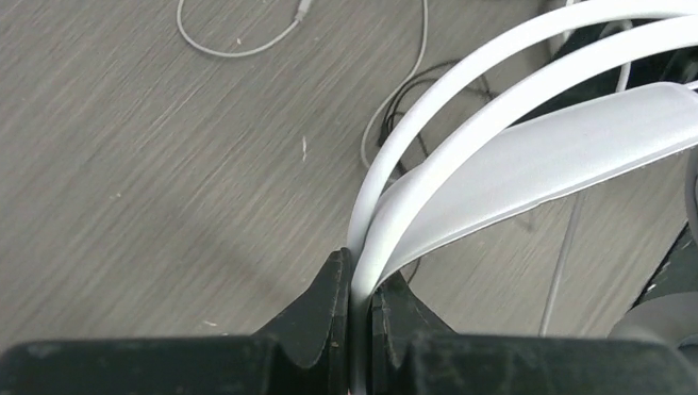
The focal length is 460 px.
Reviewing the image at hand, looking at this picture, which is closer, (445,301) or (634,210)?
(445,301)

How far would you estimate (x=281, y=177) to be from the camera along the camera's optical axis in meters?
0.450

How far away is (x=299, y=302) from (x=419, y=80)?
0.414 m

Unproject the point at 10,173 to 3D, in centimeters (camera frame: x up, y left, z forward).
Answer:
(2.2, 30.4, 42.2)

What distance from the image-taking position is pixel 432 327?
8.4 centimetres

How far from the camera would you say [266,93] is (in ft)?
1.499

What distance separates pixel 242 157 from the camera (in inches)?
17.63

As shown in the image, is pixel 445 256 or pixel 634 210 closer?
pixel 445 256

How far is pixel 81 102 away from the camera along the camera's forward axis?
1.430 ft

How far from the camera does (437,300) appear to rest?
456mm

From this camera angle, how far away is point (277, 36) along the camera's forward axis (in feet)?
1.522

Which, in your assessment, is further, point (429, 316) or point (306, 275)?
point (306, 275)

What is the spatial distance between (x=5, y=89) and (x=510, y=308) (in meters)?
0.524

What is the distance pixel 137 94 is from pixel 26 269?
0.611 ft

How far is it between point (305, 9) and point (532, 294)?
1.215 ft

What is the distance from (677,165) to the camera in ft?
1.651

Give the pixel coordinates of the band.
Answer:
(554, 151)

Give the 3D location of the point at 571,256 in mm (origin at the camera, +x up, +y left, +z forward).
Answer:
(-63, -238, 479)
